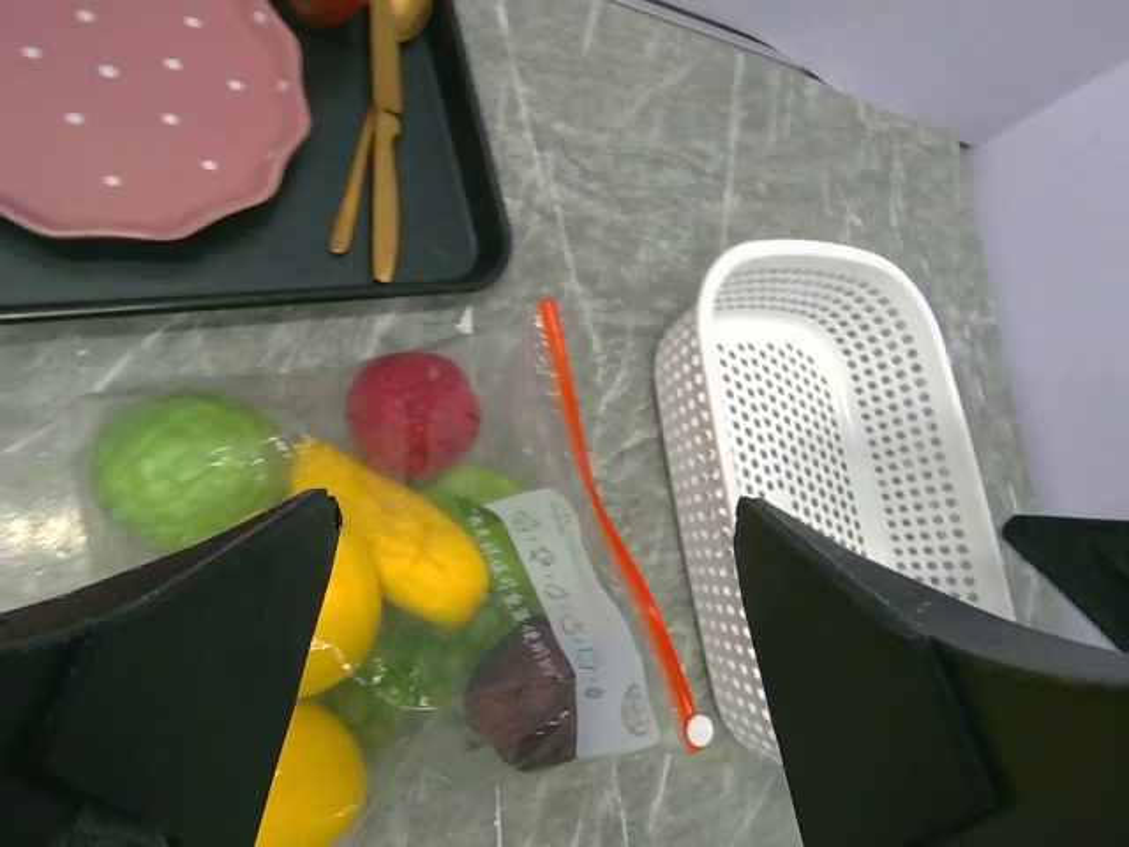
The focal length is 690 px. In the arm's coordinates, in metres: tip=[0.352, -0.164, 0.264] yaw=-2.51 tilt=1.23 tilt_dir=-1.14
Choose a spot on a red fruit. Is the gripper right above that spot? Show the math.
Red fruit: pixel (413, 413)
Where the gripper would land: (354, 570)
Offset right in the picture ~ 0.022 m
Offset up in the picture ~ 0.076 m
Picture right, in the arm's axes = (cos(yaw), sin(yaw)) = (cos(-2.51), sin(-2.51)) = (-0.807, -0.590)
Picture up, in the arm's axes = (-sin(yaw), cos(yaw)) = (0.590, -0.807)
Move = offset right * picture right + offset up * picture up = 0.022 * (-0.807, -0.590) + 0.076 * (0.590, -0.807) = (0.027, -0.074) m
Goal = tip + move = (0.352, -0.164) + (0.027, -0.074) = (0.379, -0.238) m
Length of the move = sqrt(0.027**2 + (-0.074)**2) = 0.079 m
Lined up (within 0.02 m)? 0.079 >= 0.02, so no
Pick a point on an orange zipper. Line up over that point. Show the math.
Orange zipper: pixel (551, 316)
Where the gripper would land: (354, 570)
Offset right in the picture ~ 0.126 m
Offset up in the picture ~ 0.177 m
Picture right, in the arm's axes = (cos(yaw), sin(yaw)) = (cos(-2.51), sin(-2.51)) = (-0.807, -0.590)
Picture up, in the arm's axes = (-sin(yaw), cos(yaw)) = (0.590, -0.807)
Move = offset right * picture right + offset up * picture up = 0.126 * (-0.807, -0.590) + 0.177 * (0.590, -0.807) = (0.003, -0.217) m
Goal = tip + move = (0.352, -0.164) + (0.003, -0.217) = (0.355, -0.381) m
Length of the move = sqrt(0.003**2 + (-0.217)**2) = 0.217 m
Lined up before moving (within 0.02 m)? 0.217 >= 0.02, so no
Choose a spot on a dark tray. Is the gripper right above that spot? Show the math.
Dark tray: pixel (265, 256)
Where the gripper would land: (354, 570)
Offset right in the picture ~ -0.049 m
Offset up in the picture ~ 0.172 m
Picture right, in the arm's axes = (cos(yaw), sin(yaw)) = (cos(-2.51), sin(-2.51)) = (-0.807, -0.590)
Picture up, in the arm's axes = (-sin(yaw), cos(yaw)) = (0.590, -0.807)
Move = offset right * picture right + offset up * picture up = -0.049 * (-0.807, -0.590) + 0.172 * (0.590, -0.807) = (0.141, -0.110) m
Goal = tip + move = (0.352, -0.164) + (0.141, -0.110) = (0.493, -0.274) m
Length of the move = sqrt(0.141**2 + (-0.110)**2) = 0.179 m
Lined up (within 0.02 m)? 0.179 >= 0.02, so no
